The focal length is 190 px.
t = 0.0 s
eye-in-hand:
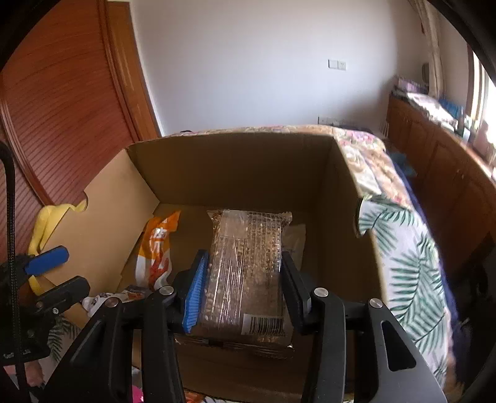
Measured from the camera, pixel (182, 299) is 7.0 cm away.
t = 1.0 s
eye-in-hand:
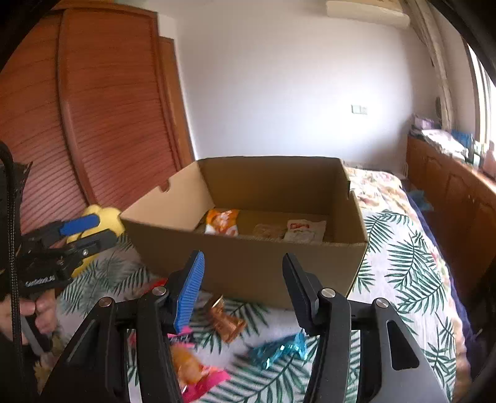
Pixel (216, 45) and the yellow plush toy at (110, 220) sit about 205.3 cm from each other.
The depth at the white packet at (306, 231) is 32.9 cm.
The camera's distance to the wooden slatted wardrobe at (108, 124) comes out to 73.0 cm.
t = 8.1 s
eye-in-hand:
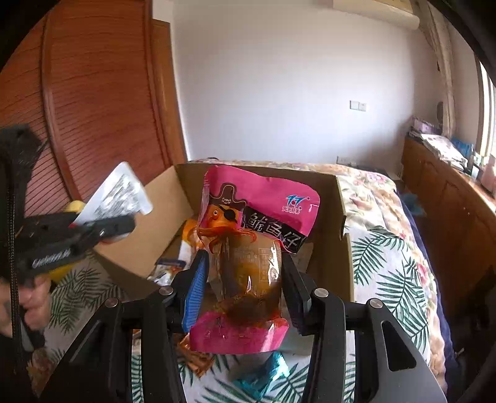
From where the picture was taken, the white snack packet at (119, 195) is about 15.3 cm away.
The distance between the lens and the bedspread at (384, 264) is 25.8 cm.
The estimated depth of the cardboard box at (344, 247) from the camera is 16.8 cm.
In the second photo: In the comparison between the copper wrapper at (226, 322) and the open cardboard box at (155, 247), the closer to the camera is the copper wrapper.
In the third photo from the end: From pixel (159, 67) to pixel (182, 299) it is 220.2 cm.
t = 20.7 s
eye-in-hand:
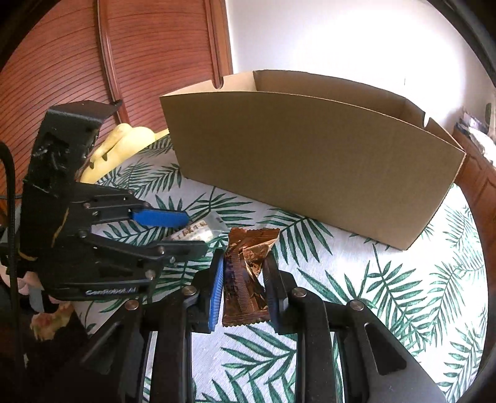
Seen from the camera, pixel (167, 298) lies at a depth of 7.1 cm.
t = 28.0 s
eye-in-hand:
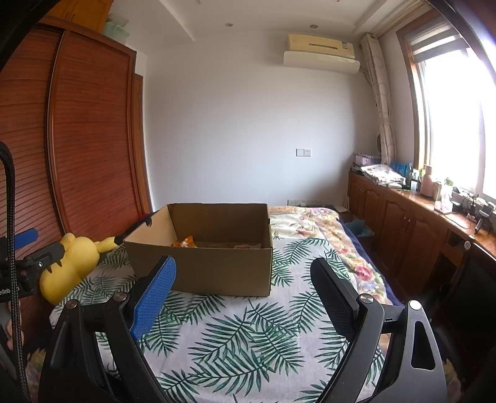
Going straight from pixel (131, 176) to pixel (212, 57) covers 168.5 cm.
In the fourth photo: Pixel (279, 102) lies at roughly 12.4 cm from the camera.
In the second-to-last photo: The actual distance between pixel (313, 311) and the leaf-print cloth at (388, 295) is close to 12.2 cm.
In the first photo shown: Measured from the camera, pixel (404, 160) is 115.3 cm away.
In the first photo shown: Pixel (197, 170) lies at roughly 26.7 cm from the camera.
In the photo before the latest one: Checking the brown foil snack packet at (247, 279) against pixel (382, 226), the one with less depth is the brown foil snack packet at (247, 279).
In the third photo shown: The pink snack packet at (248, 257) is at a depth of 9.7 cm.
